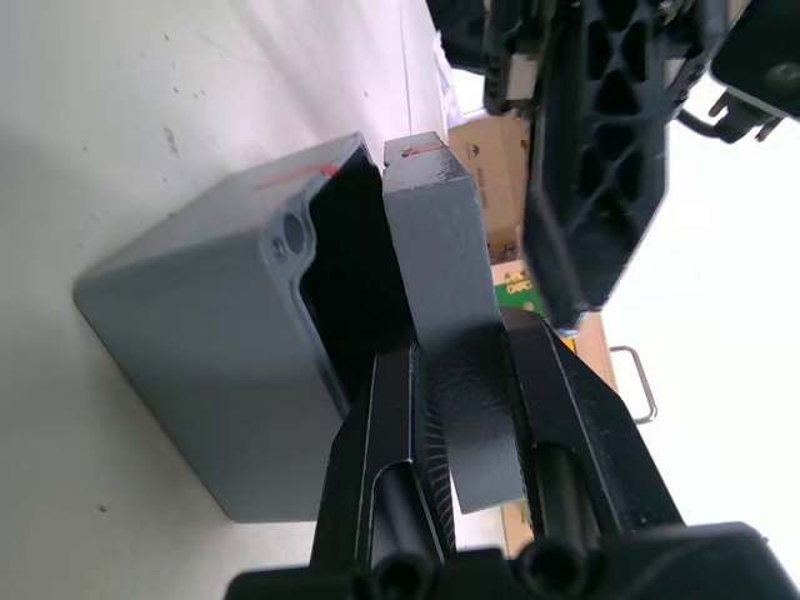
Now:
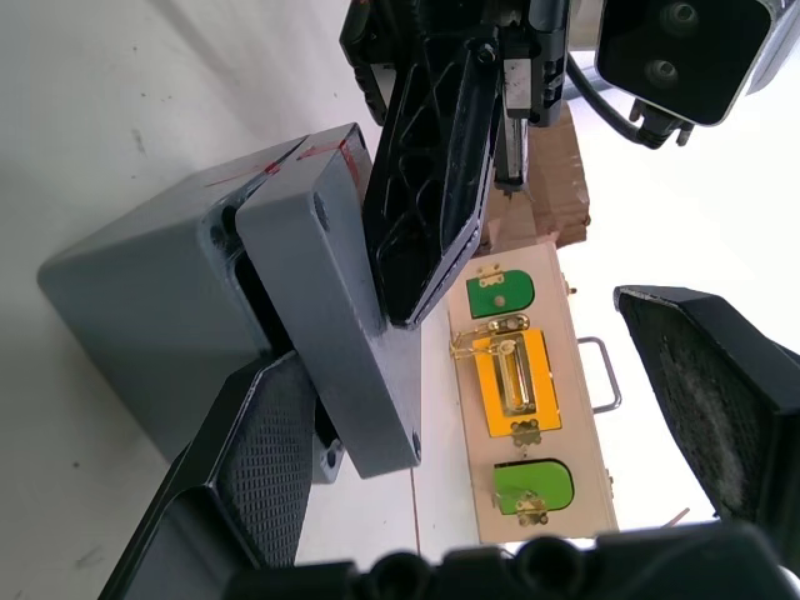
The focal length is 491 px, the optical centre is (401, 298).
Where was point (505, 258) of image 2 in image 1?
hidden
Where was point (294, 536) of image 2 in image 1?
on the gripper
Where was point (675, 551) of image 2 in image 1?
on the gripper
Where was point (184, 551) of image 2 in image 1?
on the gripper
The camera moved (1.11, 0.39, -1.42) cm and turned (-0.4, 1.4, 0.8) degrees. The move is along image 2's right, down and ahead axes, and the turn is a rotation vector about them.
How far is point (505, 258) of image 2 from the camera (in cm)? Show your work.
Same point in image 1: hidden, so can't triangulate
Depth ≈ 51.8 cm
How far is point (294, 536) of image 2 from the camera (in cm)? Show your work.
Same point in image 1: it moves with the camera, so can't triangulate
Depth ≈ 7.6 cm
